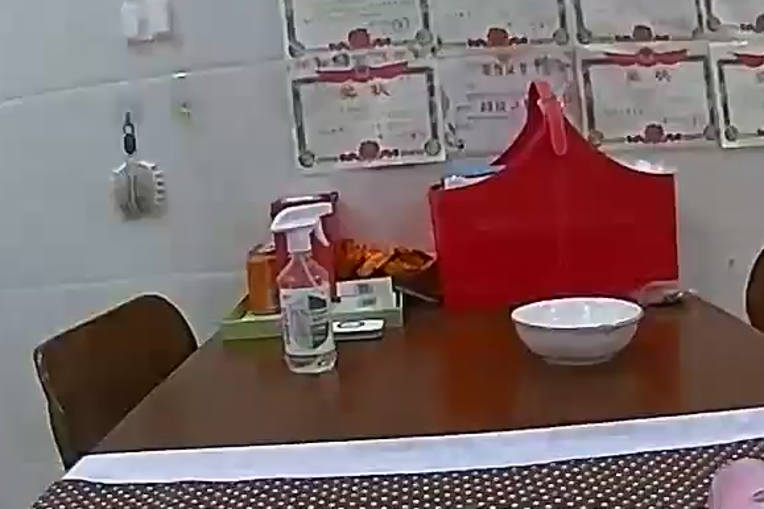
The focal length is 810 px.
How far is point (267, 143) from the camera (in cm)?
151.6
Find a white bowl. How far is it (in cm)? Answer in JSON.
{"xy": [570, 331], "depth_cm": 93.1}
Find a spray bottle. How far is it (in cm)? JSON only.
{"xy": [306, 290], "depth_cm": 104.9}
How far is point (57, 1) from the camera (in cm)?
149.5
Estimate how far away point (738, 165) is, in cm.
142.7
